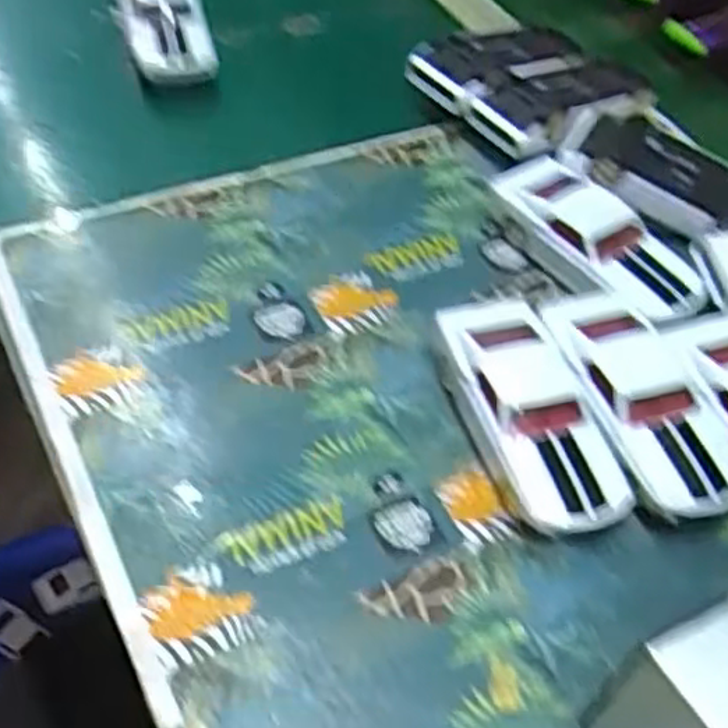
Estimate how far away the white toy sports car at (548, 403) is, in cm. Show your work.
Opposite edges: (472, 305), (588, 534)
Actual span: about 12.2 cm
Span in the image = sqrt((588 - 472)^2 + (534 - 305)^2) = 257 px
Focal length: about 880 px
Depth = focal length * actual span / span in the image = 880 * 12.2 / 257 = 41.8 cm
